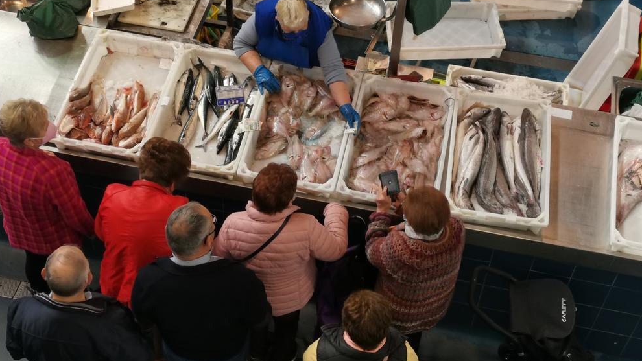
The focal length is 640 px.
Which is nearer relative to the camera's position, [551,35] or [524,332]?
[524,332]

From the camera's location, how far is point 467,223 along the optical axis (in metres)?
3.65

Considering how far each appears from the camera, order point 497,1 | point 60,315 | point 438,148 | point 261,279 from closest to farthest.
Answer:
point 60,315 → point 261,279 → point 438,148 → point 497,1

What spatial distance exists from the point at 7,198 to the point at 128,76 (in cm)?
127

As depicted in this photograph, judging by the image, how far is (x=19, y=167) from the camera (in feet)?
10.6

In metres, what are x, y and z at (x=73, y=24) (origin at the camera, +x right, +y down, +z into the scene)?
(-1.70, -1.08, 4.38)

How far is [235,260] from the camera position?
3.01 metres

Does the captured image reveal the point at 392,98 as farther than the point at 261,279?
Yes

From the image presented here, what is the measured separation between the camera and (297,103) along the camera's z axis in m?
4.10

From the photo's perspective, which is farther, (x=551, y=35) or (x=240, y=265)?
(x=551, y=35)

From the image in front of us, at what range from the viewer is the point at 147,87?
13.9ft

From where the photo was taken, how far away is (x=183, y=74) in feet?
13.9

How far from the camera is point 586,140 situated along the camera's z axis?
13.1 ft

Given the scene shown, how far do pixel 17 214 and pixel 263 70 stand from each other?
65.0 inches

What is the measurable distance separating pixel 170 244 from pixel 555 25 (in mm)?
5314

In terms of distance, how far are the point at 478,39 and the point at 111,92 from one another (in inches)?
127

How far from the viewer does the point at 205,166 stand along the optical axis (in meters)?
3.73

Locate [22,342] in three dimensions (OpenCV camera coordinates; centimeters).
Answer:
(-128, 70, 273)

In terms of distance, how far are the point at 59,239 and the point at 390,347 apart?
202 cm

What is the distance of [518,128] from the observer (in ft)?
13.2

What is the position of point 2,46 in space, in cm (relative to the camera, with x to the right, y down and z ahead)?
(-219, -92, 436)

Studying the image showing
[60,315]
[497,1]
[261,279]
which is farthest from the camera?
[497,1]

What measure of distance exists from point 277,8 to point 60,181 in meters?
1.53
